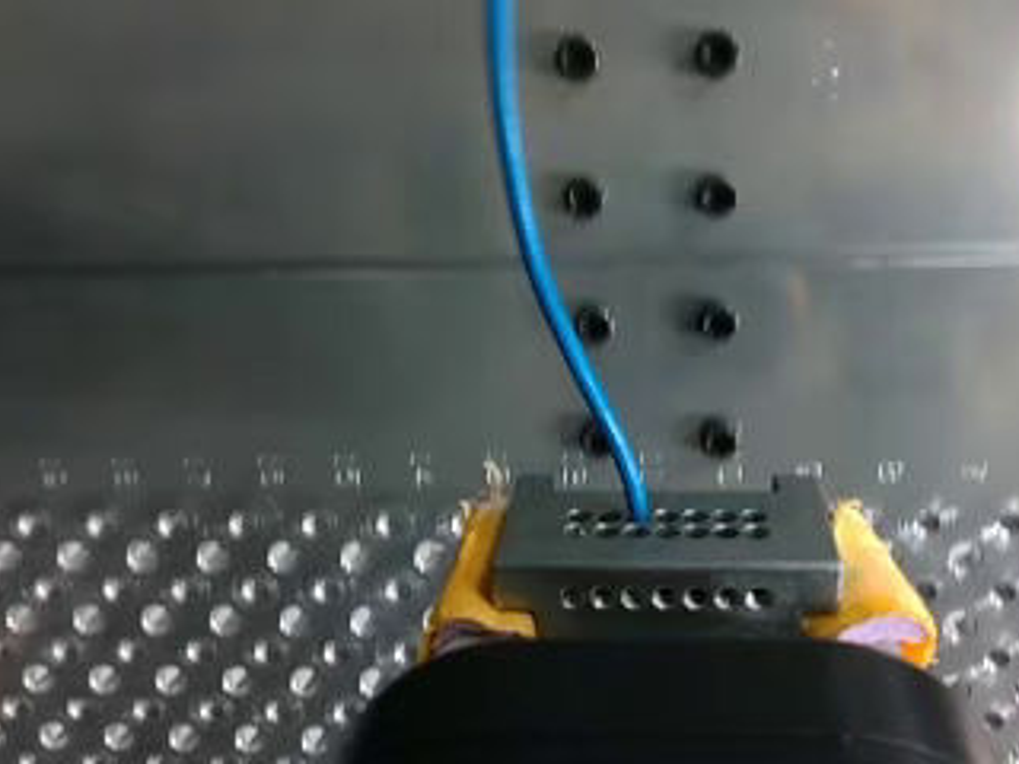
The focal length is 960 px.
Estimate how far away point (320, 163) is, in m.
0.224
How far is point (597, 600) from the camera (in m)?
0.114
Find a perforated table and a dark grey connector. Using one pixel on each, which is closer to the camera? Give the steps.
Perforated table: at (211, 638), depth ≈ 27.0 cm
Dark grey connector: at (667, 542), depth ≈ 11.6 cm
Compare the depths: 11.6 < 27.0
Answer: dark grey connector
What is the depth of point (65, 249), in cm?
23.5
